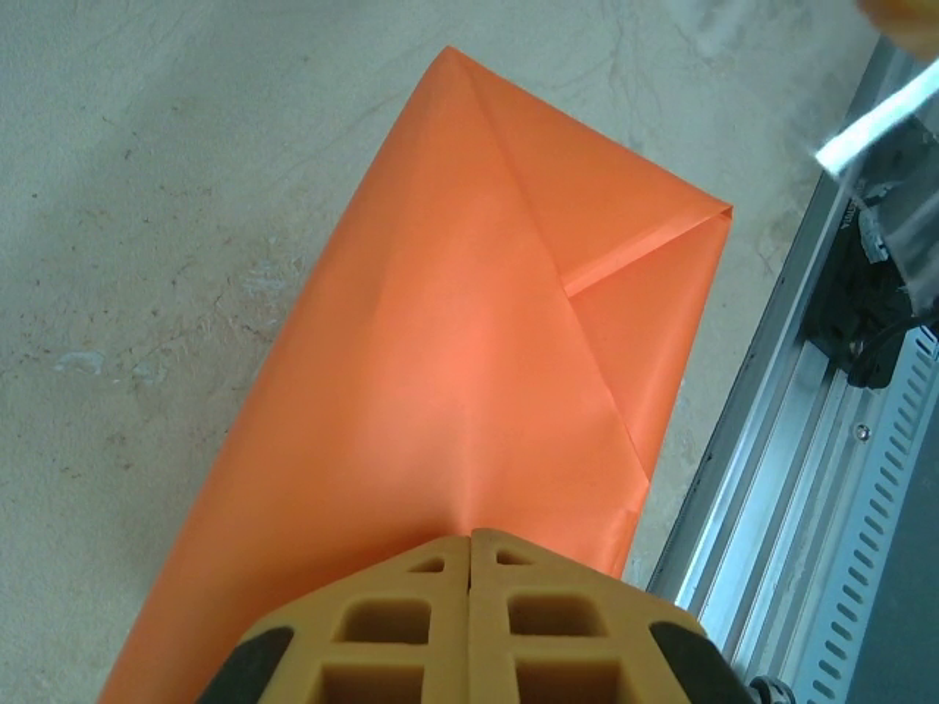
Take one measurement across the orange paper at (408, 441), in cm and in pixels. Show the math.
True size ≈ 7.1 cm
Endpoints: (264, 368), (625, 551)
Size in pixels = √((625 − 264)² + (551 − 368)²) = 405 px
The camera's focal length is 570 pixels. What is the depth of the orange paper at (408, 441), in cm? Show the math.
Distance from the camera = focal length × true size / size in pixels = 570 × 7.1 / 405 = 10.0 cm
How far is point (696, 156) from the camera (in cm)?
32.9
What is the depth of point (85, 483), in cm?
20.0
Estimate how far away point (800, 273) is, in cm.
34.6
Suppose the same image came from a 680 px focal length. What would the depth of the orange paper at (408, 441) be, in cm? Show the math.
Distance from the camera = focal length × true size / size in pixels = 680 × 7.1 / 405 = 11.9 cm
